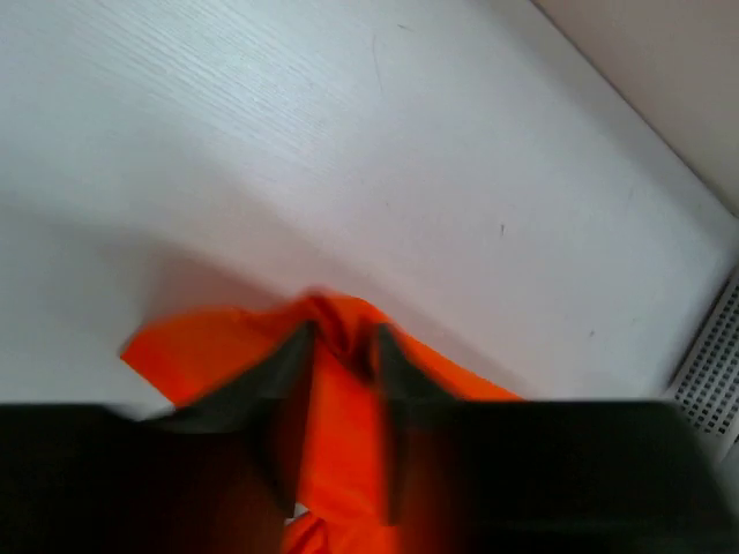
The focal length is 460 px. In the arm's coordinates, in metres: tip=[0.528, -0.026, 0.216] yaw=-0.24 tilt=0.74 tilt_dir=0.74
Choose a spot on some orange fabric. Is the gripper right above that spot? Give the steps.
Orange fabric: at (186, 354)
Going straight down, the gripper lands at: (228, 234)
Offset right in the image ≈ -0.038 m
Offset up in the image ≈ -0.078 m
Image right, in the arm's axes = (cos(yaw), sin(yaw)) = (cos(-0.24), sin(-0.24)) = (0.971, -0.238)
Image up, in the arm's axes = (-sin(yaw), cos(yaw)) = (0.238, 0.971)
Move = offset right × image right + offset up × image up = -0.038 × (0.971, -0.238) + (-0.078) × (0.238, 0.971) = (-0.055, -0.067) m
Goal = tip + move = (0.528, -0.026) + (-0.055, -0.067) = (0.473, -0.093) m
Length of the move = √((-0.055)² + (-0.067)²) = 0.087 m
Lined up (within 0.02 m)? 0.087 ≥ 0.02, so no
